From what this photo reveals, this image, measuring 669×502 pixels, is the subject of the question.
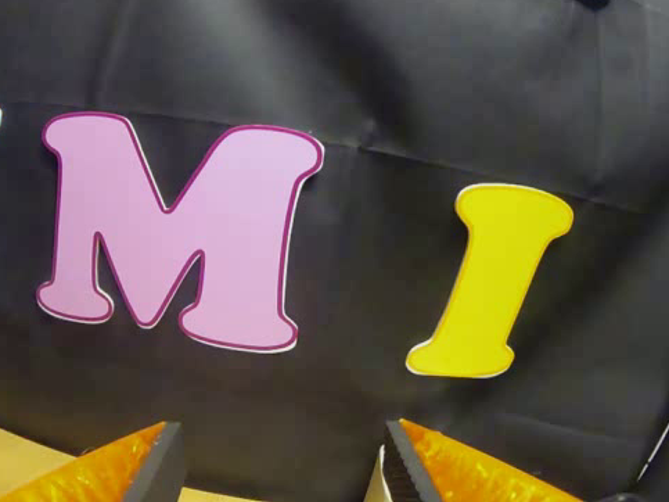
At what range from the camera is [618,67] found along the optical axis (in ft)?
1.66

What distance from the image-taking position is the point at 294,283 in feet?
1.74

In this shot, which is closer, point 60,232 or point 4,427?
point 60,232

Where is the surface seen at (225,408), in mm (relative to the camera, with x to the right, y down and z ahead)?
(-147, 253, 571)

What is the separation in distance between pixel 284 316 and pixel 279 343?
1.66 inches

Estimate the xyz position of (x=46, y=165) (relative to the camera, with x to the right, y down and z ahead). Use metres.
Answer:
(-0.367, -0.124, 0.469)

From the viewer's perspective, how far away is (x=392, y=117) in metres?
0.50

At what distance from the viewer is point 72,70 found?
18.01 inches

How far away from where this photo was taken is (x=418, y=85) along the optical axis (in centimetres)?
49.7

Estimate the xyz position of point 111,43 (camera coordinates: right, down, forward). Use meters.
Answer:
(-0.282, -0.308, 0.461)

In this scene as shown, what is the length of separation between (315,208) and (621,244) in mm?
439

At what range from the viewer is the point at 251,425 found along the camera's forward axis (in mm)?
580

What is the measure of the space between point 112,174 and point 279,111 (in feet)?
0.72

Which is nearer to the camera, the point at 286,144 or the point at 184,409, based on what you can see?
the point at 286,144

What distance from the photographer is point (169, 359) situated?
0.55m

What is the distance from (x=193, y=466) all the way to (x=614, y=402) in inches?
25.86

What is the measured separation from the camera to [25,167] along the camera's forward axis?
1.528 ft

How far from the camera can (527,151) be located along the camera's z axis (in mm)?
513

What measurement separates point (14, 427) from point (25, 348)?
9.62 inches

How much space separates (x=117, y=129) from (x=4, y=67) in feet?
0.76

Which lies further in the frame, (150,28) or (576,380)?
(576,380)
